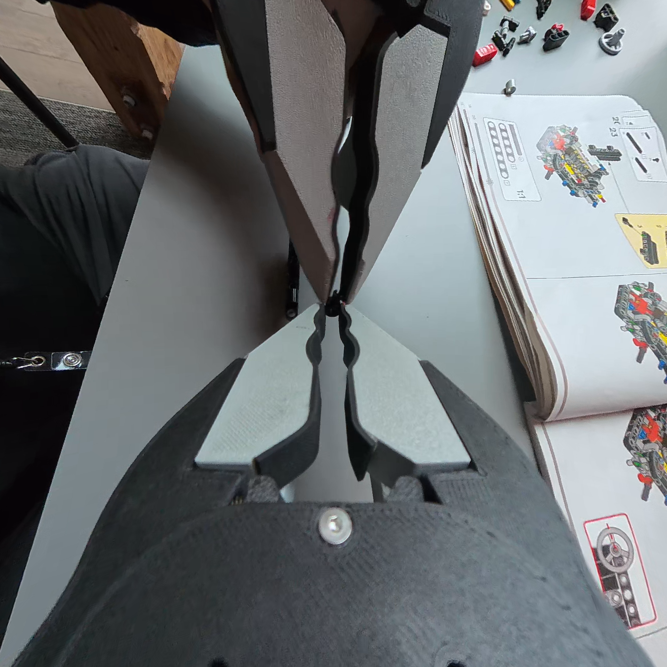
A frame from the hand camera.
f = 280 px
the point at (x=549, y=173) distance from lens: 22.9 cm
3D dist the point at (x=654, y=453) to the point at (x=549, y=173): 21.9 cm
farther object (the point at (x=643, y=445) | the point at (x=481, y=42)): the point at (x=481, y=42)
